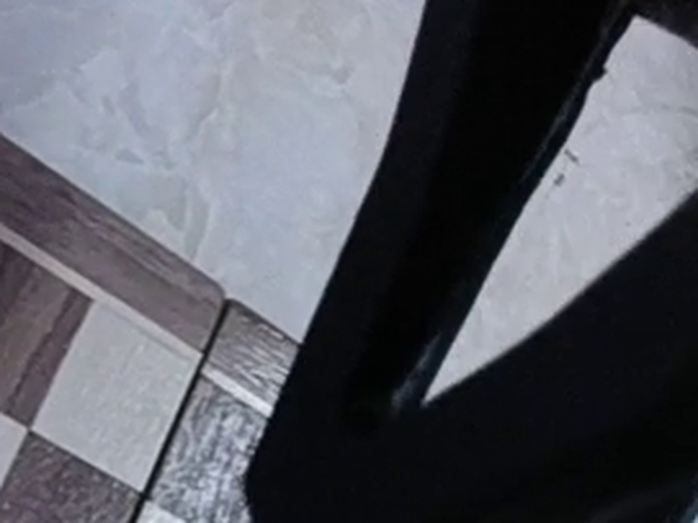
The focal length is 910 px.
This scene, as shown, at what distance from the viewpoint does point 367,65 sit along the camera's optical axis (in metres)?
0.30

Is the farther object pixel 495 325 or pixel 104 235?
pixel 495 325

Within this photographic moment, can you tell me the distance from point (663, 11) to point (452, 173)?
0.078 feet

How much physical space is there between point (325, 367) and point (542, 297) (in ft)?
0.83

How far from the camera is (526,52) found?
0.236ft

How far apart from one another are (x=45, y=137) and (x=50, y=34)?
0.098 ft

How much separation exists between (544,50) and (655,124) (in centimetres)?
37.1

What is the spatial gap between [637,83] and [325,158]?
209 millimetres

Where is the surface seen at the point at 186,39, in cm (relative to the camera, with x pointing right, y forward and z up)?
(-4.5, 25.1, 6.3)

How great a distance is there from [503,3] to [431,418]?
33 mm

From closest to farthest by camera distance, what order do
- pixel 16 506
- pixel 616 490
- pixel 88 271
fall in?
pixel 616 490, pixel 16 506, pixel 88 271

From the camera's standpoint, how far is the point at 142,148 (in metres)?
0.23

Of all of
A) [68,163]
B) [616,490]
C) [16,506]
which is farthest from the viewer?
[68,163]

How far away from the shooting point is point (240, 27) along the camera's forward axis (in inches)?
10.43

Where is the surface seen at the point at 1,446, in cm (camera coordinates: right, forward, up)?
(-6.7, 16.3, -3.5)

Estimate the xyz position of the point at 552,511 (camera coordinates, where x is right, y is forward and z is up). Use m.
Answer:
(0.014, 0.060, -0.017)

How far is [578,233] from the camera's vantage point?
348 mm

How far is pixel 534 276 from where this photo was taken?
323 mm

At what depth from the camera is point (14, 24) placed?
0.22 meters

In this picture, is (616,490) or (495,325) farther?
(495,325)

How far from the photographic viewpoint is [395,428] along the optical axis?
0.07m

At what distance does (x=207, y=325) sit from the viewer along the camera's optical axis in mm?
200

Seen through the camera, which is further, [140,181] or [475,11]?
[140,181]
